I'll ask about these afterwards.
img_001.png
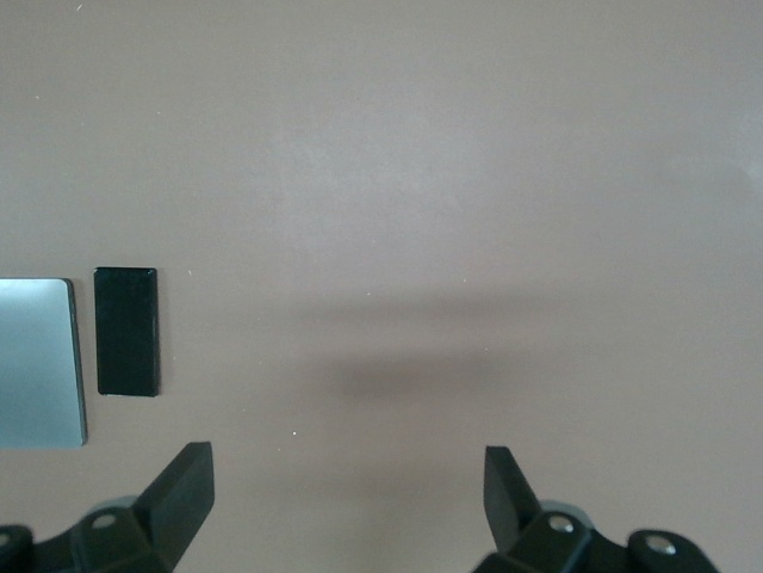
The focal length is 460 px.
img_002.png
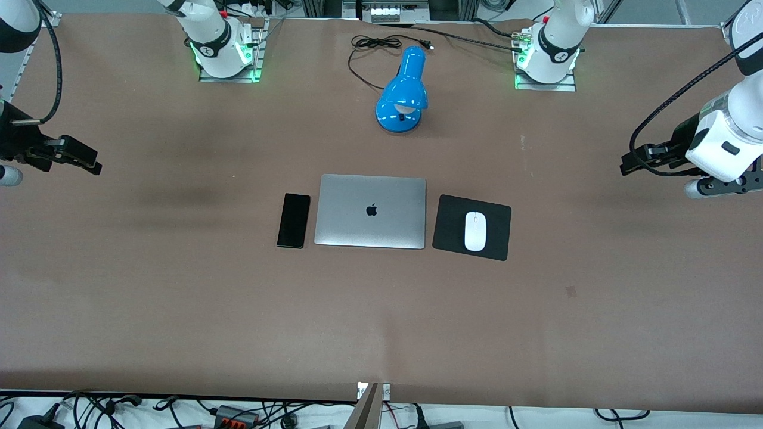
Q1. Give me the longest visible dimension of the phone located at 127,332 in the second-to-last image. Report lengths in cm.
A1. about 16 centimetres

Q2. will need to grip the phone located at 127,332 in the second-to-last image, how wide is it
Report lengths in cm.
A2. about 8 centimetres

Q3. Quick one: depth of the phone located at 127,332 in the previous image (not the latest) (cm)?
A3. about 55 centimetres

